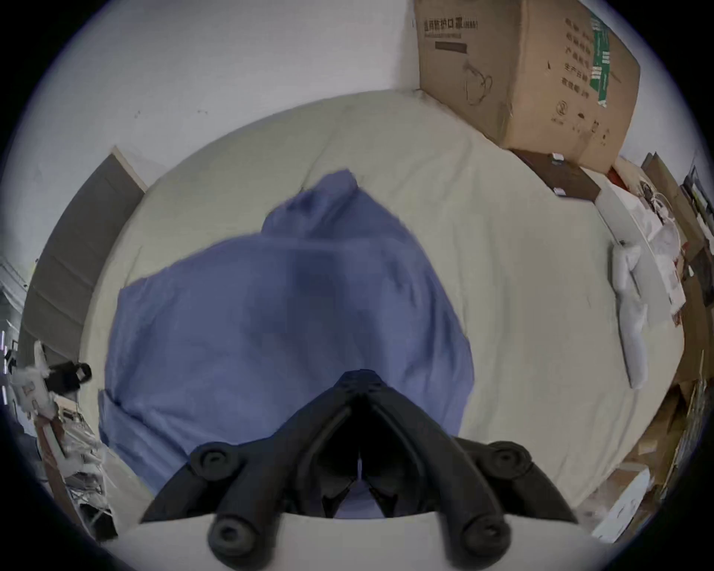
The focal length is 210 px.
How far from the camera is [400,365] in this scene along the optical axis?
16.9 centimetres

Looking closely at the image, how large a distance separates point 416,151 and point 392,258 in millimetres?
242

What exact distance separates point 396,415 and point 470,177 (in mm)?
337

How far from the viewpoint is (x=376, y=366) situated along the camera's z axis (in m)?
0.17

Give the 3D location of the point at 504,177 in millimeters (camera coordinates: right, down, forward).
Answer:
(247, -181, 267)

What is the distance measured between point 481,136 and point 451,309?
0.44m

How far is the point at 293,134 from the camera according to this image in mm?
442

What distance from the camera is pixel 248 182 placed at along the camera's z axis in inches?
13.93

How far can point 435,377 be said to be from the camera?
0.16 metres

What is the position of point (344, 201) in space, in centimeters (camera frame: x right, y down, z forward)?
(-1.7, -11.4, 27.2)

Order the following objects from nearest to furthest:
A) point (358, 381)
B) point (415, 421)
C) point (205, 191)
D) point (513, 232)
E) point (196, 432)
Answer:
1. point (415, 421)
2. point (358, 381)
3. point (196, 432)
4. point (513, 232)
5. point (205, 191)

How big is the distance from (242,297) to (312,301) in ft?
0.28

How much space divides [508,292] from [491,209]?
0.12 metres

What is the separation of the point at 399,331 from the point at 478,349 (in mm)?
75

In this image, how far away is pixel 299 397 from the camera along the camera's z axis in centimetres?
16.5

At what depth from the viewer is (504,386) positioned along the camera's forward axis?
145 mm

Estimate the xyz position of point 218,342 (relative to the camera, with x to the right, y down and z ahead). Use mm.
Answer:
(-160, 66, 206)

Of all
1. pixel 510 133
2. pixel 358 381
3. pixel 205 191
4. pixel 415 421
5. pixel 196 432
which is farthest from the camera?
pixel 205 191

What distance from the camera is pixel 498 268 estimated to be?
0.649ft

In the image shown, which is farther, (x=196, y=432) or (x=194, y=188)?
(x=194, y=188)

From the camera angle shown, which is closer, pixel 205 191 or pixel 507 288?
pixel 507 288

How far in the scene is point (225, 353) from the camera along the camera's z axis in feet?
0.66

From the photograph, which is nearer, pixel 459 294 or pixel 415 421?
pixel 415 421
